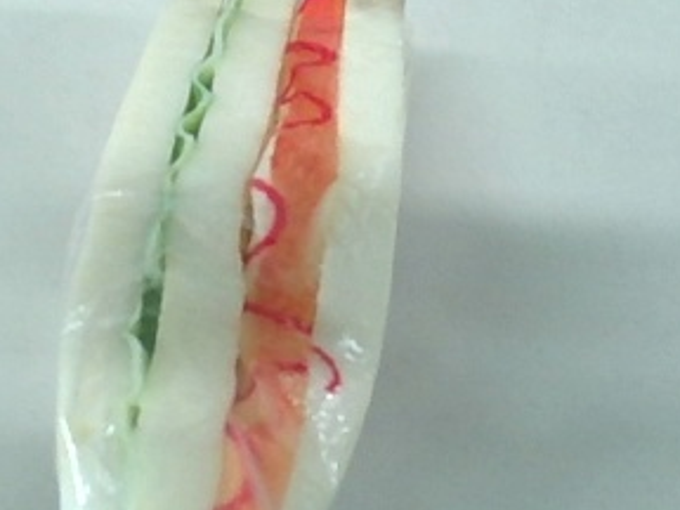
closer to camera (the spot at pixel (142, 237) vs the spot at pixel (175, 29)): the spot at pixel (142, 237)
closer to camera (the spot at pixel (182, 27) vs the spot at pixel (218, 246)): the spot at pixel (218, 246)
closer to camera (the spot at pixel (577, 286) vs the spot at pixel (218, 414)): the spot at pixel (218, 414)
